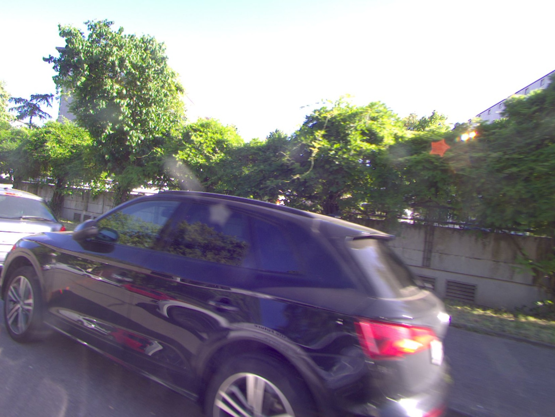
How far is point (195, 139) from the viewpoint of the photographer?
1137 centimetres

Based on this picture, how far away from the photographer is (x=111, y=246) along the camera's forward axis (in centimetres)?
297

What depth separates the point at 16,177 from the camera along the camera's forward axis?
1806cm

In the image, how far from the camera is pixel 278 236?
7.84 ft

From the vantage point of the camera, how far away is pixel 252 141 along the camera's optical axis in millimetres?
11031

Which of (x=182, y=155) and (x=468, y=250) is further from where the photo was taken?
(x=182, y=155)

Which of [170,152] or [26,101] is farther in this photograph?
[26,101]

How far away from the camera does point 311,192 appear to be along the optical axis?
8.90m

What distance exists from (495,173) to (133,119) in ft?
35.2

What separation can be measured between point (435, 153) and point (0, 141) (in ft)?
71.1

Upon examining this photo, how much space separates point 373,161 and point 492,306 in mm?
4247

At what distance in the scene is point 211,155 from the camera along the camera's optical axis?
37.1 ft

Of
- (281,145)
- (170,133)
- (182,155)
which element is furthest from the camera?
(170,133)

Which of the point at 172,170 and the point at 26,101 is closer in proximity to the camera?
the point at 172,170

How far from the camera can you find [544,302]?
7535 mm

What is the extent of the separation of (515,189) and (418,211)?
2.88m

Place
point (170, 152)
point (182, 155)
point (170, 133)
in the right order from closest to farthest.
point (182, 155) → point (170, 152) → point (170, 133)

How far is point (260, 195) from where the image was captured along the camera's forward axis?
9936mm

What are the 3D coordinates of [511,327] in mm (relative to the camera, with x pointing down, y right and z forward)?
(1910, 3897, 5880)

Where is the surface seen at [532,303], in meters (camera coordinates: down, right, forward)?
(1.96, 5.42, 7.55)

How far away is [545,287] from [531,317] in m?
0.73

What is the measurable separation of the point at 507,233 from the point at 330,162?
170 inches

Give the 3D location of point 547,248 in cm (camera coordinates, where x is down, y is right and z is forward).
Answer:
(83, 581, 770)
